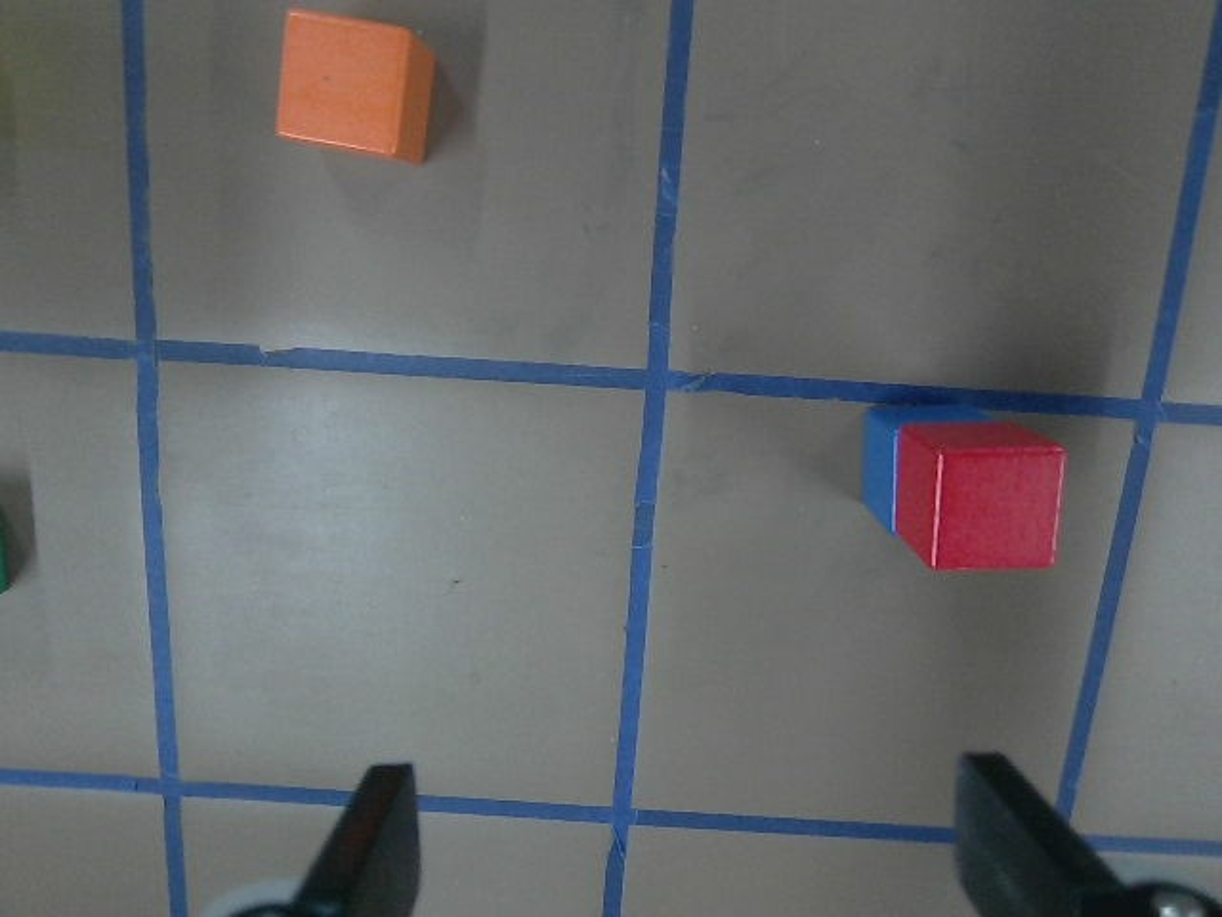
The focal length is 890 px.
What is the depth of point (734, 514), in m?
0.440
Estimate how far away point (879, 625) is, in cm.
45.3
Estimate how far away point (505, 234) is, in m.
0.410
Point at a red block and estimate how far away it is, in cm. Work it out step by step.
Location: (978, 501)
Endpoints: (898, 495), (1060, 495)
Apparent size = 1060 - 898 = 162 px
Actual size ≈ 6.2 cm
Depth = focal length × actual size / apparent size = 890 × 6.2 / 162 = 34.1 cm
